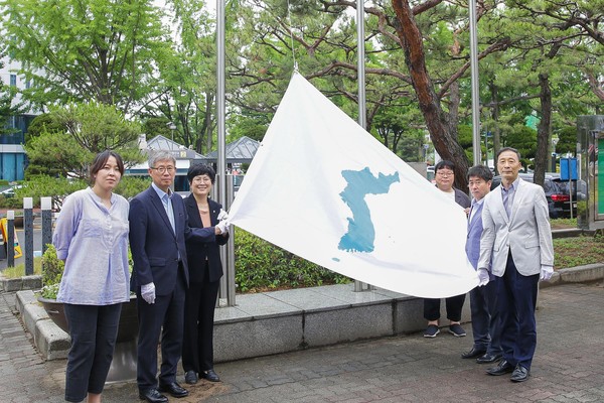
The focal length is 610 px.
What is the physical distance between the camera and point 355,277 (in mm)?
5426

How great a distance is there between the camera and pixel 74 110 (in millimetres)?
13039

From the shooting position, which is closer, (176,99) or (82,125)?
(82,125)

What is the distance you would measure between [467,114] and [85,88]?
18.1 meters

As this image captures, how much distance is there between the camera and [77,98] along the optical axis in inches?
1172

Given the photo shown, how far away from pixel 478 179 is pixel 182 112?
32.7 meters

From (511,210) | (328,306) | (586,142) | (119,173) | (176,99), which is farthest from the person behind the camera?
(176,99)

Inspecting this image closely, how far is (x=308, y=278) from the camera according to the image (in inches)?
318

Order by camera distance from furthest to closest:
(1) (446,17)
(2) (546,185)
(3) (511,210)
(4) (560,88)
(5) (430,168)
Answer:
(5) (430,168) → (4) (560,88) → (2) (546,185) → (1) (446,17) → (3) (511,210)

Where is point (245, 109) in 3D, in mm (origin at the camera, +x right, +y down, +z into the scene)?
(-1662, -2691, 17938)

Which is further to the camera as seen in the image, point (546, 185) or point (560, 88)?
point (560, 88)

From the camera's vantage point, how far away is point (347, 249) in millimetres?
5586

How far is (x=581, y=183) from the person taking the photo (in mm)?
11297

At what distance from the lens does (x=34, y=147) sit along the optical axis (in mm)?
13555

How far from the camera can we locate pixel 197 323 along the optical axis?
5449 mm

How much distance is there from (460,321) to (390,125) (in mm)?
31680

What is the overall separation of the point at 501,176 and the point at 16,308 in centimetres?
730

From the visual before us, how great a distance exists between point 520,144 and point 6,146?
42.0 meters

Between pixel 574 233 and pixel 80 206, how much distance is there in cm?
1314

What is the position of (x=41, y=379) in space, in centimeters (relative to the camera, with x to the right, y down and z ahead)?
(-245, 168, 579)

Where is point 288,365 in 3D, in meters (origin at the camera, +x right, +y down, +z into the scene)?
(-0.13, 1.59, 5.95)

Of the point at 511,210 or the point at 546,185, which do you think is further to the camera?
the point at 546,185

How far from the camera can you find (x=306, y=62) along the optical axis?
14.8 meters
